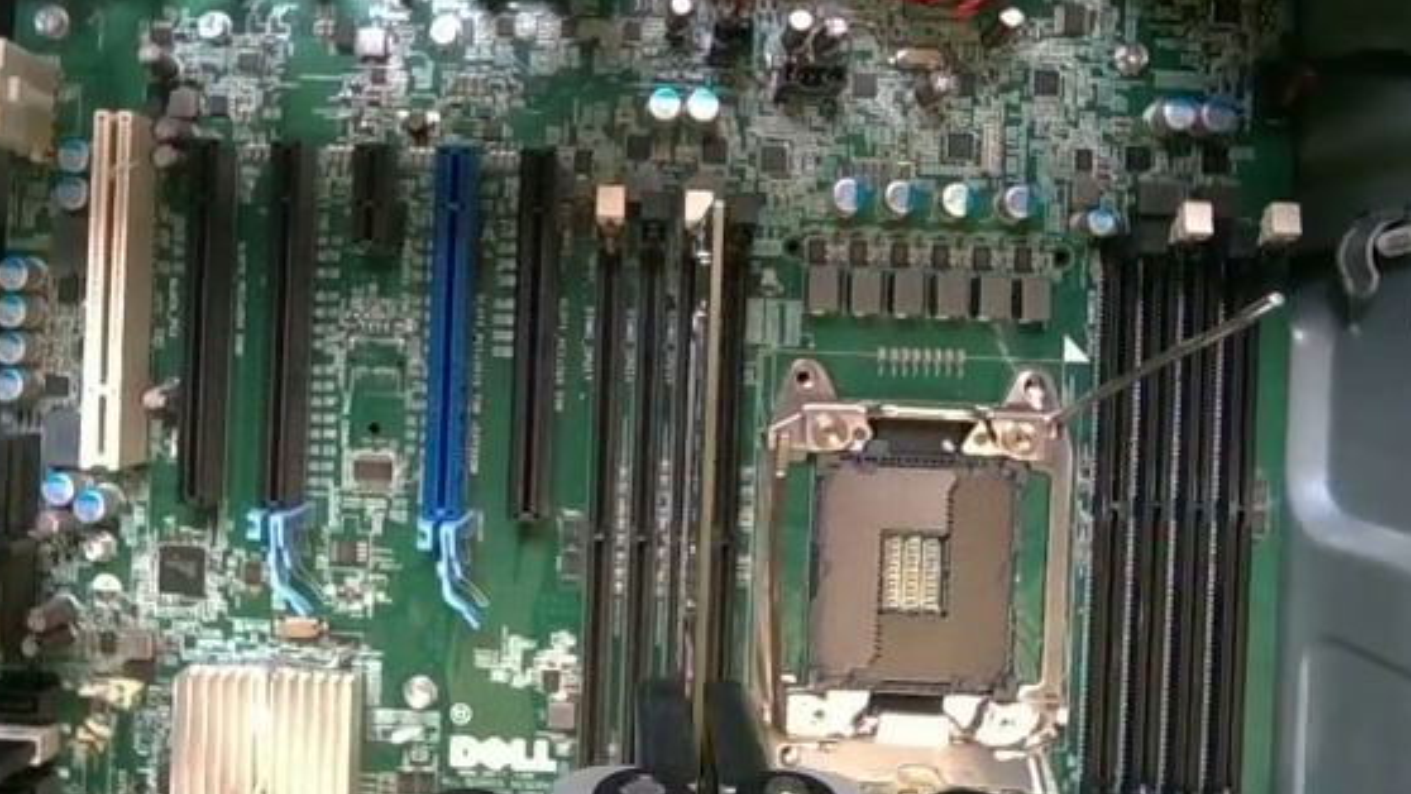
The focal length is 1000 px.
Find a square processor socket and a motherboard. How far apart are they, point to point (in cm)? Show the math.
Square processor socket: at (914, 534), depth: about 24.7 cm
Motherboard: at (489, 362), depth: about 25.0 cm
Gap in the image plane: about 11.4 cm
Depth gap = 25.0 - 24.7 = 0.3 cm
Straight-line distance = sqrt(gap in the image plane^2 + depth gap^2) = sqrt(11.4^2 + 0.3^2) = 11.4 cm
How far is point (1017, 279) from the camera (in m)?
0.24
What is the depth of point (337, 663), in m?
0.25
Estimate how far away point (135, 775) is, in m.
0.25
